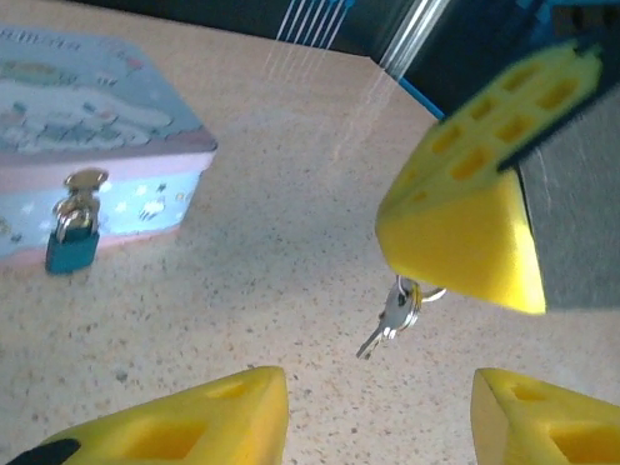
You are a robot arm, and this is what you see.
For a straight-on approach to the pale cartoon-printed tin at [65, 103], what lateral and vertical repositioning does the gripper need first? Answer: Move the gripper 17.7 cm left and 0.6 cm up.
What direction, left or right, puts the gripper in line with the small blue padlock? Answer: Pretty sure it's left.
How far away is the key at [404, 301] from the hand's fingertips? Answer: The key at [404, 301] is 3.9 cm away.
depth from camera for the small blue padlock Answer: Depth: 26.6 cm.
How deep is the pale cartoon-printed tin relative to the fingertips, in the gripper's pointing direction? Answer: Estimated 19.8 cm.
